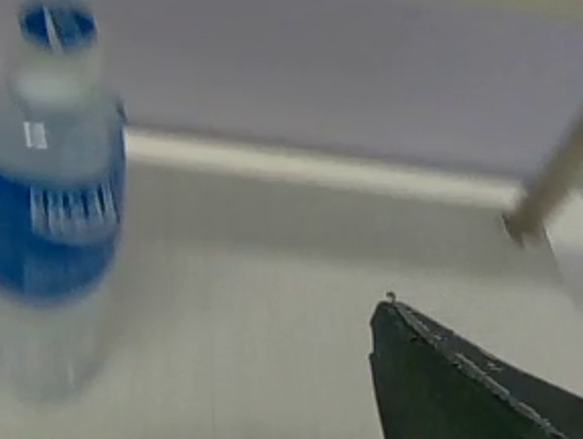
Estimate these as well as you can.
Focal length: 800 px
The surface at (x=561, y=425) is how far from the camera? Answer in centimetres.

9.2 cm.

The surface at (x=226, y=47) is how far from the camera? Answer in centimetres.

54.3 cm.

The surface at (x=374, y=299) is how far from the camera? Answer in centimetres.

48.1 cm.

The surface at (x=525, y=51) is how far from the camera? Answer in centimetres.

57.8 cm.

The surface at (x=344, y=194) is how far from the camera? Answer in centimetres.

53.0 cm.

The surface at (x=439, y=413) is how far from the camera? Answer in centimetres.

11.6 cm.

Please report the distance between the lens and the surface at (x=256, y=104). Answer in centimetres.

58.2 cm.

how far away is the surface at (x=344, y=194) from the surface at (x=256, y=104)
Answer in centimetres.

10.3 cm.

